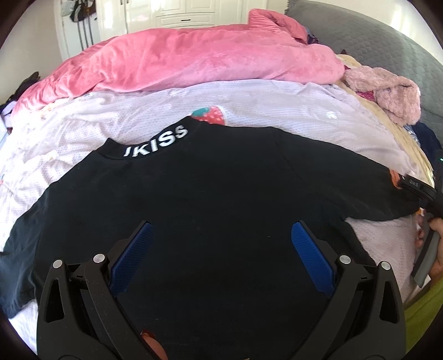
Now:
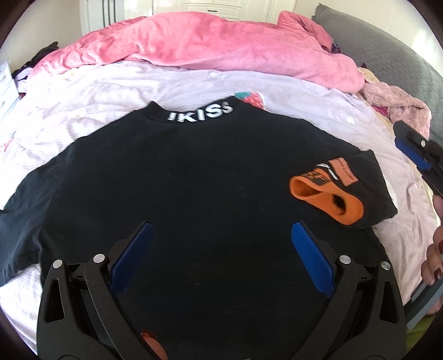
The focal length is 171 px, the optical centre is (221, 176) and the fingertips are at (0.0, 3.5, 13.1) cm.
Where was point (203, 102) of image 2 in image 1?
[160, 129]
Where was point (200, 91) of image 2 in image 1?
[158, 115]
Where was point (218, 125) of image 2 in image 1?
[172, 153]
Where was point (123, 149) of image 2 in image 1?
[85, 193]
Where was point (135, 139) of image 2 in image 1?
[94, 181]
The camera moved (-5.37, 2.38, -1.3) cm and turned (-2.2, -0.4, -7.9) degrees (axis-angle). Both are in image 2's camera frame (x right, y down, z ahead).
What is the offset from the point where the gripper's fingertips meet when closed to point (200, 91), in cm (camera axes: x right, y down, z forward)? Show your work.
Match in image 1: (158, 115)
Lens distortion: too large to triangulate
Depth ≈ 27.6 cm
Right of the camera ≈ -3.7 cm
Down from the camera ≈ -15.2 cm
Offset = (right, down, depth) − fingertips = (-3.7, -15.2, 27.6) − (0.0, 3.5, 13.1) = (-3.7, -18.7, 14.5) cm
Is that point where the fingertips would close? no
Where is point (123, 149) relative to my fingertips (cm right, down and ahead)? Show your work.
Match in image 1: (85, 193)
Lens distortion: too large to triangulate
Depth ≈ 18.2 cm
Right of the camera ≈ -12.0 cm
Down from the camera ≈ -3.3 cm
Offset = (right, down, depth) − fingertips = (-12.0, -3.3, 18.2) − (0.0, 3.5, 13.1) = (-12.0, -6.8, 5.1) cm
Is that point where the fingertips would close? no
